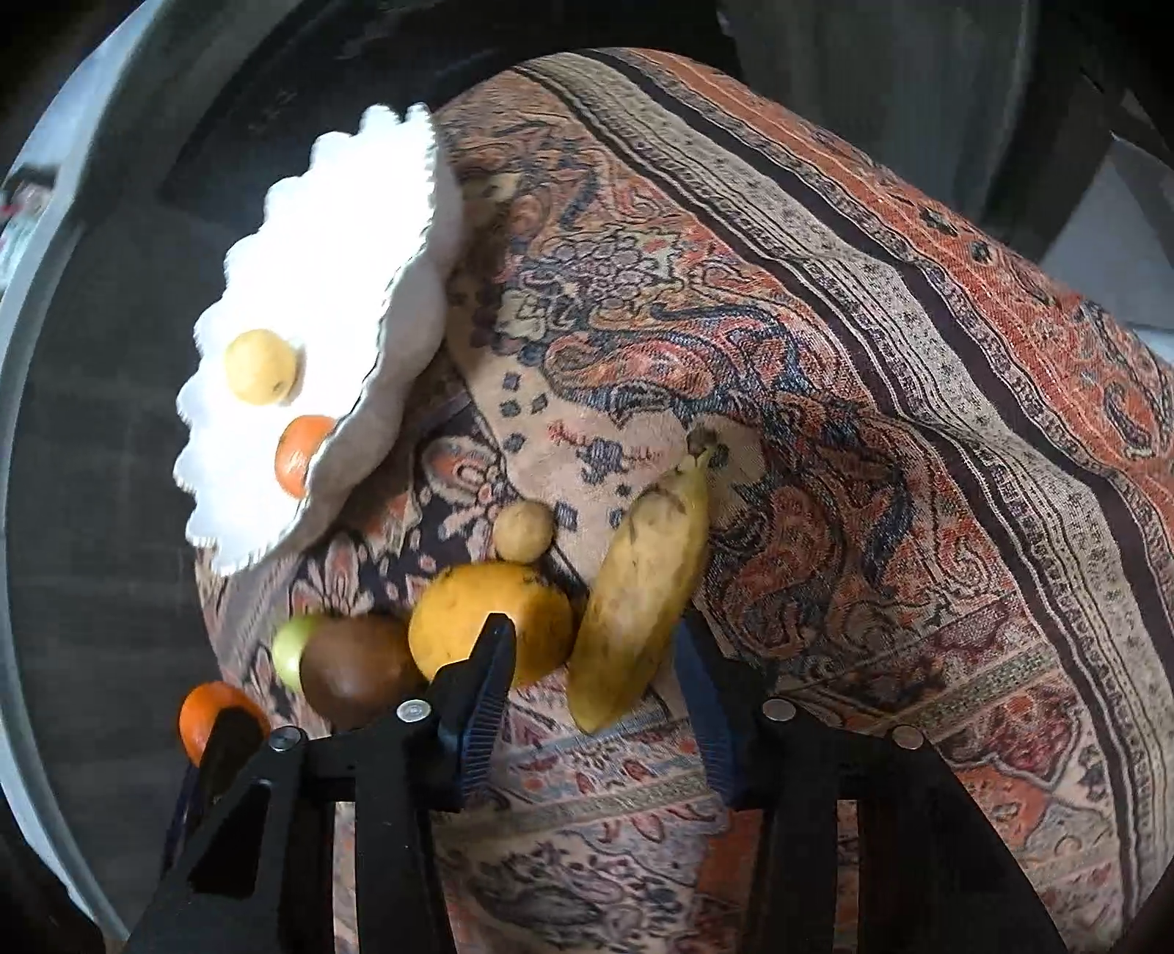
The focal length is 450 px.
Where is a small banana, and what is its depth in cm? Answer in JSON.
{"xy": [650, 574], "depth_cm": 12.9}
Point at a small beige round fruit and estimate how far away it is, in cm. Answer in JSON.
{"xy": [258, 359], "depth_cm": 21.6}
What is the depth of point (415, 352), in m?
0.156
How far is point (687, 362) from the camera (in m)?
0.150
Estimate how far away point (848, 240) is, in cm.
12.7
